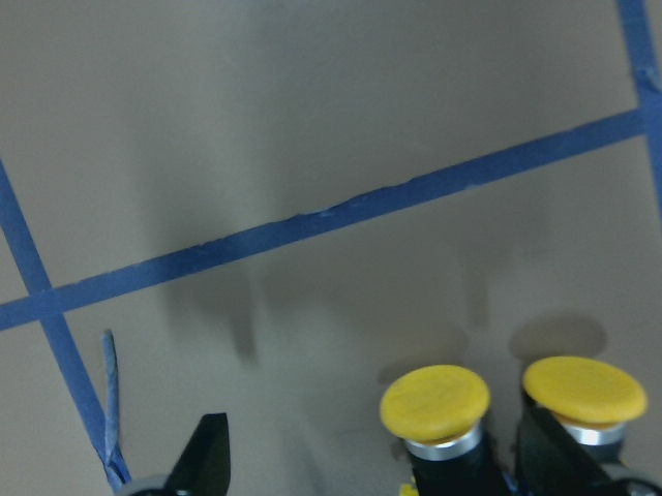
Operator: Jaw opening for the yellow button at column 435, row 402? Roughly is fine.
Robot: Roughly 39 millimeters
Operator: Give the depth of the yellow button at column 435, row 402 relative to the camera. Roughly is fine.
Robot: Roughly 168 millimeters
